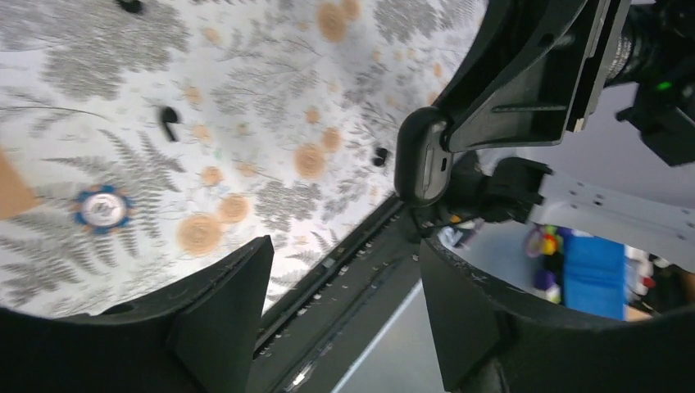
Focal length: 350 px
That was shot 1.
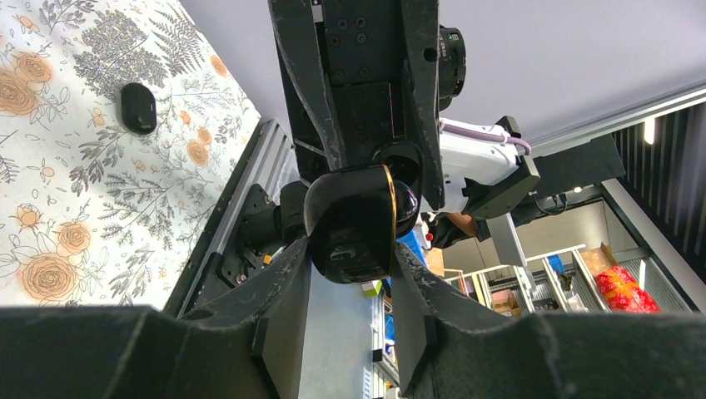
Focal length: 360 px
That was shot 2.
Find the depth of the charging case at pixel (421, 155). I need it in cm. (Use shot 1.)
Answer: 21.1 centimetres.
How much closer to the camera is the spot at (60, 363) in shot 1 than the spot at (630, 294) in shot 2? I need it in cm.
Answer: 338.1 centimetres.
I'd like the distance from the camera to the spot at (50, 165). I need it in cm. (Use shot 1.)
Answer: 26.4 centimetres.
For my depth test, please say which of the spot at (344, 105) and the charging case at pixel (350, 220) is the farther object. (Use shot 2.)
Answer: The spot at (344, 105).
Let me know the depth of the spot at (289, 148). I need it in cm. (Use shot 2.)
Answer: 79.5 centimetres.
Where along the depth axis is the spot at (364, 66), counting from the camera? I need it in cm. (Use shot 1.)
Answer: 46.4 centimetres.
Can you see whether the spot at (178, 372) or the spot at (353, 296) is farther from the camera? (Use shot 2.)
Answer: The spot at (353, 296).
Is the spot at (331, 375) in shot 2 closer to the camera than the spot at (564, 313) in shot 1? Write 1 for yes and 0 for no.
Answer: 0
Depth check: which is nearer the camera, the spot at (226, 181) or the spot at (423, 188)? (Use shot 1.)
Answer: The spot at (423, 188).
